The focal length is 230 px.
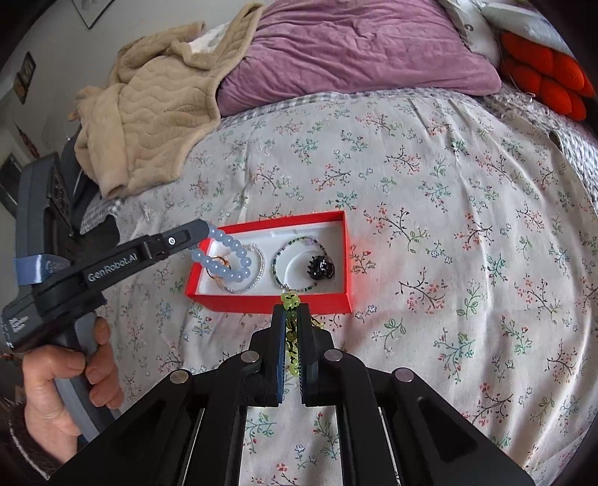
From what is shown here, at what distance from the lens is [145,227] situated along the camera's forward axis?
1.657 ft

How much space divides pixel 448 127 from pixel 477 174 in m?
0.097

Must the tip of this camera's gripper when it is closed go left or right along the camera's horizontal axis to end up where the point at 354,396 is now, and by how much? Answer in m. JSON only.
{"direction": "right", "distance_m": 0.016}

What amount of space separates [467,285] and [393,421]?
0.682 feet

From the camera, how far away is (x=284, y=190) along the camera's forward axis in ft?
1.168

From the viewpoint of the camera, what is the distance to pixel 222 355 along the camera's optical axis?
0.811ft

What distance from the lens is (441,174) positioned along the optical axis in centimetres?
26.6

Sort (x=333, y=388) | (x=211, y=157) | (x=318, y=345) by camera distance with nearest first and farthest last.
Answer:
1. (x=333, y=388)
2. (x=318, y=345)
3. (x=211, y=157)

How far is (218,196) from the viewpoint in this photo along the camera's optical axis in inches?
16.42

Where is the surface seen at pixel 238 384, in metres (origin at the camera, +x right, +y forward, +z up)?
(-0.016, 0.060, -0.040)

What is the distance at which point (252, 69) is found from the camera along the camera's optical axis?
0.470m

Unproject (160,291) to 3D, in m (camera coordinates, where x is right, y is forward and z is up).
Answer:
(-0.218, 0.330, -0.064)

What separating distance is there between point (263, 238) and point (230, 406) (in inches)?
9.14

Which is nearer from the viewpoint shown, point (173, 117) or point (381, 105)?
point (381, 105)

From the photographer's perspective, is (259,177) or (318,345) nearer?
(318,345)

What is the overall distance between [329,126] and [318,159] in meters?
0.073

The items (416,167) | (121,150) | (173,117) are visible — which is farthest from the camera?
(121,150)

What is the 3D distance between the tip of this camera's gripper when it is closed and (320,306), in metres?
0.096

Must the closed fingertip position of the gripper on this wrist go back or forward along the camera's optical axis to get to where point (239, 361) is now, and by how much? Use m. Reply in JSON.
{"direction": "back", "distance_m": 0.058}

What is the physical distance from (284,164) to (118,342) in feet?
1.467

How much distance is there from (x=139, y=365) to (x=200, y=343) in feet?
0.428

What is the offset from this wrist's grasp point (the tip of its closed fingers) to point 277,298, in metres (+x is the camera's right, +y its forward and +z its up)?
(-0.016, 0.082, -0.006)

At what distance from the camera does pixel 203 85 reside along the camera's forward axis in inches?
18.25

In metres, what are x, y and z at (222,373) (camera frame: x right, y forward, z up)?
(-0.023, 0.065, -0.039)

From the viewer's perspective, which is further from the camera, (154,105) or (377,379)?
(154,105)

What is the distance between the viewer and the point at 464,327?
171 mm

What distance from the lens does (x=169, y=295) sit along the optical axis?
0.318m
